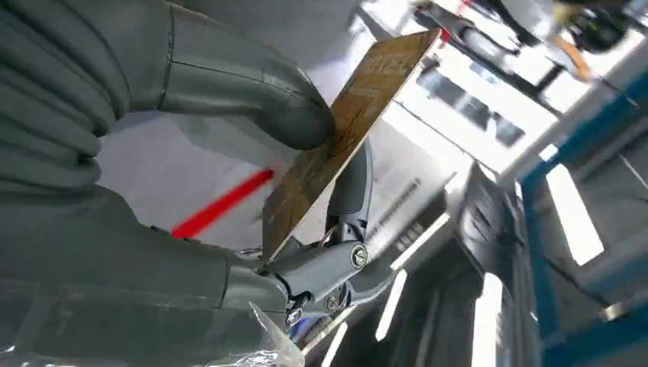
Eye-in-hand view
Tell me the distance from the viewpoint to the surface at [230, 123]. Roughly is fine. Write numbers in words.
one thousand one hundred fourteen millimetres

